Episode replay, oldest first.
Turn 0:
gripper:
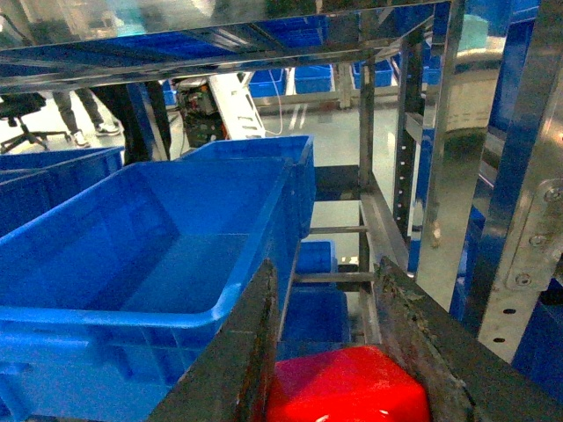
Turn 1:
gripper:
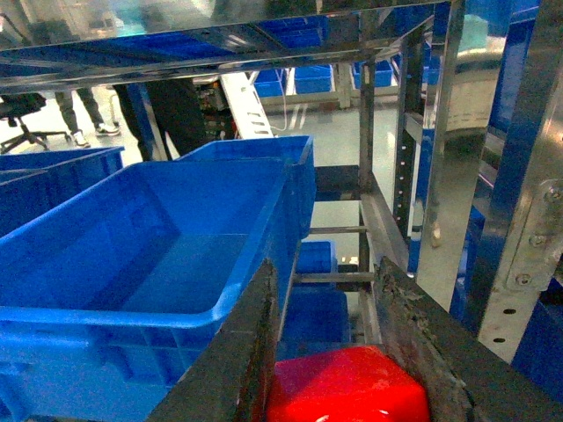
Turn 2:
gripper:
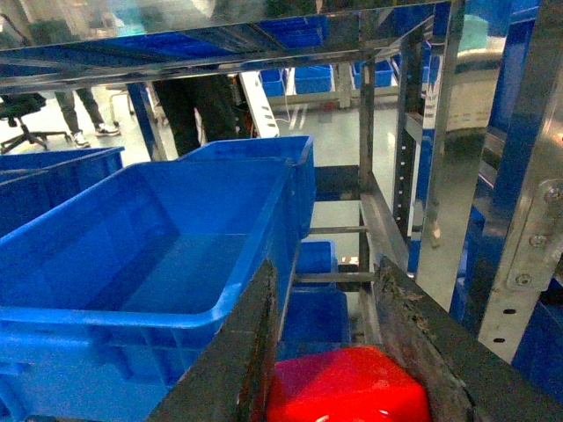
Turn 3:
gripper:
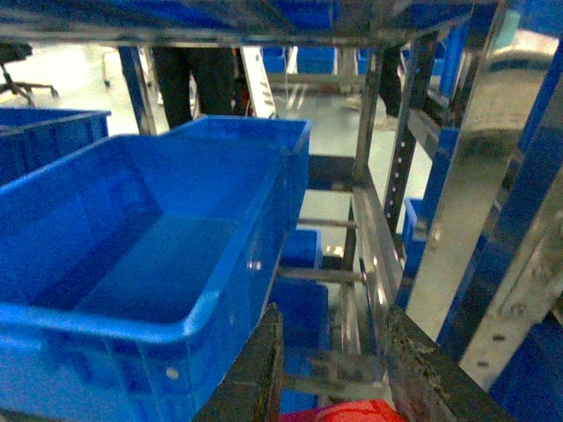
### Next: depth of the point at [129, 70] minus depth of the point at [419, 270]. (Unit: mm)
687 mm

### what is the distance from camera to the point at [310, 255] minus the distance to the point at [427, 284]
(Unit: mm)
966 mm

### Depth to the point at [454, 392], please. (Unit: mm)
67 mm

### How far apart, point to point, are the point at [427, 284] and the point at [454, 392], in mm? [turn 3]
251 mm

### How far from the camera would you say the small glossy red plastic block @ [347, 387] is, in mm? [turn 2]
74 mm

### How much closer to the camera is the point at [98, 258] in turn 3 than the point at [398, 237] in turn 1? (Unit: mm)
113 mm

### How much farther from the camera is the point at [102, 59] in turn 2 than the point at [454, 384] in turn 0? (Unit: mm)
455 mm

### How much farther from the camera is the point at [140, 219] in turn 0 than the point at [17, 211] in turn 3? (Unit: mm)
258 mm

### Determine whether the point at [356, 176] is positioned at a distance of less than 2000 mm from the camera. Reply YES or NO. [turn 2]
YES

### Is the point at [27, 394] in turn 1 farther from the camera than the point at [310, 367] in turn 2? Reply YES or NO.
YES

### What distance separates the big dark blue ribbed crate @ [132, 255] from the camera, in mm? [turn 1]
685 mm

